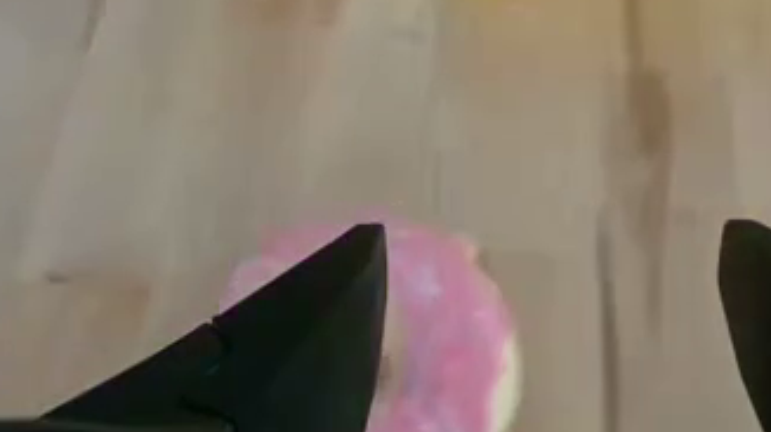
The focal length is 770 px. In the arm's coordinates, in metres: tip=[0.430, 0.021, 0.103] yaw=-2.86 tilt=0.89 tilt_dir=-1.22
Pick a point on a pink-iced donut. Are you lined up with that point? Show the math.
Pink-iced donut: at (446, 390)
Going straight down, the gripper lands at: (569, 409)
Offset right in the image: about -0.028 m
Offset up in the image: about -0.001 m
Image right, in the arm's axes = (cos(yaw), sin(yaw)) = (cos(-2.86), sin(-2.86)) = (-0.961, -0.278)
Image up, in the arm's axes = (-sin(yaw), cos(yaw)) = (0.278, -0.961)
Move = offset right * image right + offset up * image up = -0.028 * (-0.961, -0.278) + (-0.001) * (0.278, -0.961) = (0.027, 0.009) m
New position = tip + move = (0.430, 0.021) + (0.027, 0.009) = (0.457, 0.030) m
Length of the move = sqrt(0.027^2 + 0.009^2) = 0.028 m
Lined up (within 0.02 m)? 0.028 >= 0.02, so no
